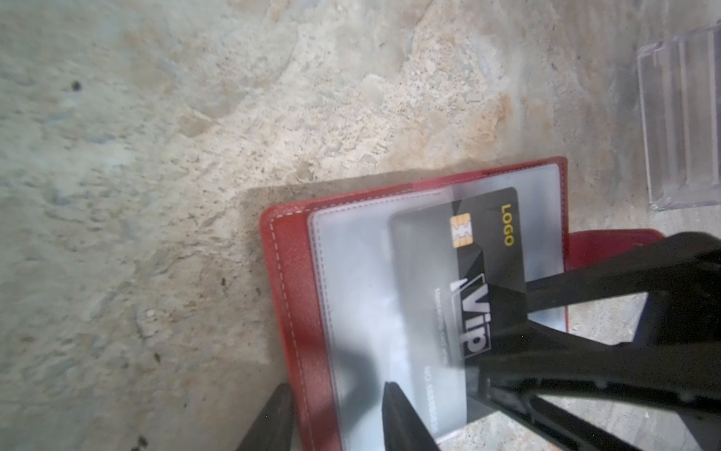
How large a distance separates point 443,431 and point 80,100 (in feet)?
0.539

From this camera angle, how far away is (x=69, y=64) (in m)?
0.065

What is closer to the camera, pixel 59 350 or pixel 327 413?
pixel 59 350

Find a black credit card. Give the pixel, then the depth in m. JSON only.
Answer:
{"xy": [485, 247], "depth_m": 0.120}

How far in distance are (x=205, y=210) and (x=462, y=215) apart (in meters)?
0.093

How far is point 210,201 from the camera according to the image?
0.265ft

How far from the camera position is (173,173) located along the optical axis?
0.076 metres

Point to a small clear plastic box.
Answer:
[699, 116]

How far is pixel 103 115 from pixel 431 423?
150 millimetres

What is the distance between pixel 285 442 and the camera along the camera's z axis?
7.5 cm

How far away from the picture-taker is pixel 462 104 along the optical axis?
0.130 meters

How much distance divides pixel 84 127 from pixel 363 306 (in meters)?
0.093

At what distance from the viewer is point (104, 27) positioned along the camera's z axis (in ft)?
0.225

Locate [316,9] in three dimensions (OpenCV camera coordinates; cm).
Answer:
(-1.5, -6.8, 9.6)

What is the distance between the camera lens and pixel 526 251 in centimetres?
14.1

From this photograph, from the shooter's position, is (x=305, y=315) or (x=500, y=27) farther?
(x=500, y=27)

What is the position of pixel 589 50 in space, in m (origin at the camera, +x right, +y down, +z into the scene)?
(0.132, -0.094, 0.178)

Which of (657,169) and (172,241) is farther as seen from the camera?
(657,169)

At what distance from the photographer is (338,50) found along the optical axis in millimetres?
100
